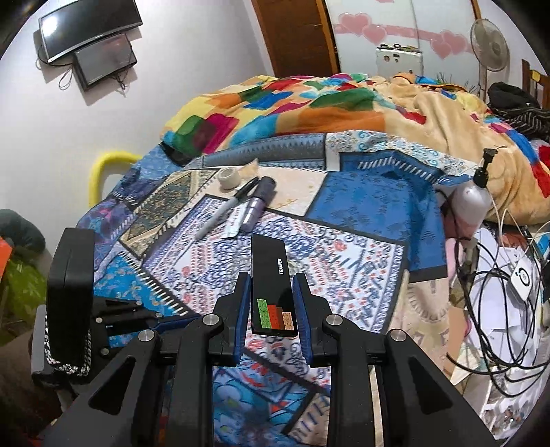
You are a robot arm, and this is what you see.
Check whether the distance from the camera to the spot at pixel (308, 114) is below 27 cm.
(A) Yes
(B) No
(B)
how far away is the spot at pixel (267, 161) from the spot at pixel (308, 114)
(A) 7 cm
(B) 14 cm
(B)
Measure the straight-line distance from the spot at pixel (178, 303) to the spot at pixel (255, 64).
(A) 34 cm
(B) 138 cm
(C) 277 cm
(D) 68 cm
(C)
Please compute the straight-line distance between the spot at pixel (369, 325) and the spot at pixel (447, 172).
(A) 55 cm
(B) 100 cm
(C) 30 cm
(D) 17 cm
(C)
